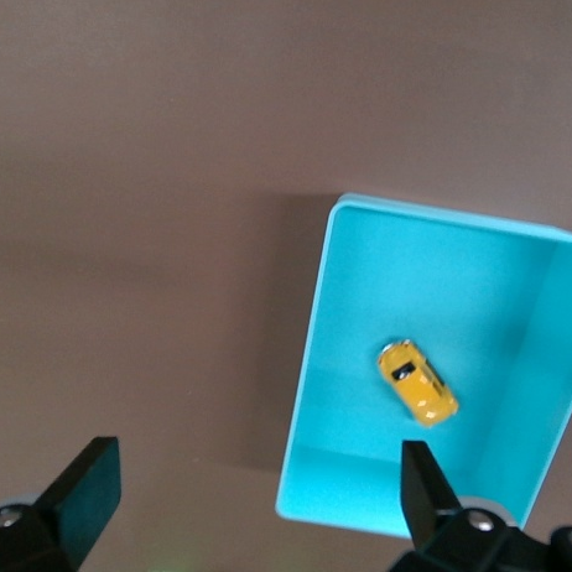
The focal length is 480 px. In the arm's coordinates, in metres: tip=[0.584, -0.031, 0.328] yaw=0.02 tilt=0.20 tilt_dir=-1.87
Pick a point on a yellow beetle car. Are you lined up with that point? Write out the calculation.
Yellow beetle car: pixel (407, 373)
Where the gripper would land: (303, 236)
Gap right in the picture ≈ 0.108 m
Gap up in the picture ≈ -0.136 m
Picture right, in the arm's axes = (cos(yaw), sin(yaw)) = (cos(0.02), sin(0.02)) = (1.000, 0.020)
Picture up, in the arm's axes = (-sin(yaw), cos(yaw)) = (-0.020, 1.000)
Move = gap right × picture right + gap up × picture up = 0.108 × (1.000, 0.020) + (-0.136) × (-0.020, 1.000) = (0.111, -0.134) m
Target = tip + move = (0.584, -0.031) + (0.111, -0.134) = (0.695, -0.165) m
Distance to move = √(0.111² + (-0.134)²) = 0.174 m
Lined up (within 0.02 m)? 0.174 ≥ 0.02, so no
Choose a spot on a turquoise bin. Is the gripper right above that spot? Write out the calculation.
Turquoise bin: pixel (507, 302)
Where the gripper would land: (303, 236)
Gap right in the picture ≈ 0.212 m
Gap up in the picture ≈ -0.068 m
Picture right, in the arm's axes = (cos(yaw), sin(yaw)) = (cos(0.02), sin(0.02)) = (1.000, 0.020)
Picture up, in the arm's axes = (-sin(yaw), cos(yaw)) = (-0.020, 1.000)
Move = gap right × picture right + gap up × picture up = 0.212 × (1.000, 0.020) + (-0.068) × (-0.020, 1.000) = (0.213, -0.064) m
Target = tip + move = (0.584, -0.031) + (0.213, -0.064) = (0.797, -0.095) m
Distance to move = √(0.213² + (-0.064)²) = 0.222 m
Lined up (within 0.02 m)? 0.222 ≥ 0.02, so no
